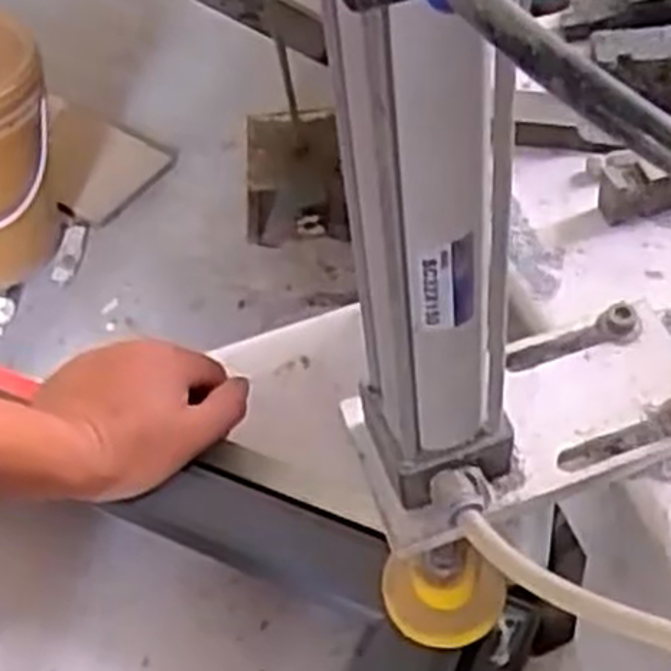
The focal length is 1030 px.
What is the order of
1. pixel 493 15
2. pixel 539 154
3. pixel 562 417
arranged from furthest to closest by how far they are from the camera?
pixel 539 154 → pixel 562 417 → pixel 493 15

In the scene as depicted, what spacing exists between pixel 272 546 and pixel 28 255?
4.542 ft

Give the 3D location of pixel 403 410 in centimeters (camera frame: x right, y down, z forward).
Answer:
(2.3, 2.5, 35.0)

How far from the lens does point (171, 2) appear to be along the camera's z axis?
2401mm

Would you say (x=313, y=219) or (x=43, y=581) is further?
(x=313, y=219)

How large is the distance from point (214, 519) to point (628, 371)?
0.782 feet

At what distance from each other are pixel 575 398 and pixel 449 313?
0.119 meters

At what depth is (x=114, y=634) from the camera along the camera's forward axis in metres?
0.591

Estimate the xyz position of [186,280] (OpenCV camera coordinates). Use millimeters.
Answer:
(-249, -93, 1749)

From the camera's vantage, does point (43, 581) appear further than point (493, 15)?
Yes

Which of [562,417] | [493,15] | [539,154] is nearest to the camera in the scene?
[493,15]

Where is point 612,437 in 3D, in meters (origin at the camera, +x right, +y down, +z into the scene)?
(0.108, 0.039, 0.395)

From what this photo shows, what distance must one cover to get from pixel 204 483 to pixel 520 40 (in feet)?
1.344

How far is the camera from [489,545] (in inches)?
13.93

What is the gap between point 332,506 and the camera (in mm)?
590

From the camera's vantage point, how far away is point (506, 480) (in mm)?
383

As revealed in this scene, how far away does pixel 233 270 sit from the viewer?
5.694 feet

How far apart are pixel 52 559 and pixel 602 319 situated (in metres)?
0.371

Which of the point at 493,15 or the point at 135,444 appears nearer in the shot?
the point at 493,15

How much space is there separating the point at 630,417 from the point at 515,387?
47 mm

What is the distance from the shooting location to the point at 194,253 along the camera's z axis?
1756mm

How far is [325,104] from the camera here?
5.606ft

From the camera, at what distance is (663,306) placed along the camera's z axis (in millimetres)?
435
